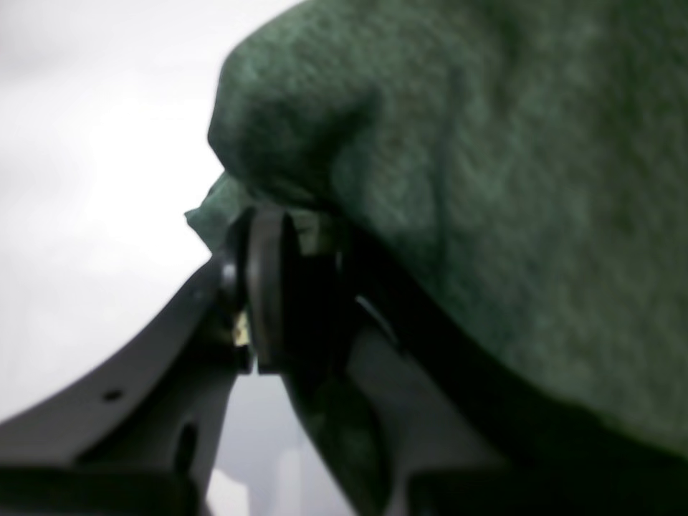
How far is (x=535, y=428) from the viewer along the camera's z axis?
53 mm

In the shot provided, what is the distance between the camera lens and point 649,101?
8.6 centimetres

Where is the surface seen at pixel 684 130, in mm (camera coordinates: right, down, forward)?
(71, -27, 86)

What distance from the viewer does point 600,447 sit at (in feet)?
0.16

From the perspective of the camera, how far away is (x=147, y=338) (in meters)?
0.07

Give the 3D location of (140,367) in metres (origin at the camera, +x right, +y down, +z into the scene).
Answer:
(-0.033, 0.018, 0.061)

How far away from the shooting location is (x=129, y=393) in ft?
0.18

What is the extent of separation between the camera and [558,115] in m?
0.09

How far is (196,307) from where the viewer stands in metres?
0.08

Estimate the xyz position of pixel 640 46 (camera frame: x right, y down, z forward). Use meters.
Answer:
(0.063, -0.045, 0.087)

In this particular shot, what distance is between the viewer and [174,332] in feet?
0.23

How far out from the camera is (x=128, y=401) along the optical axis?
5.4 cm
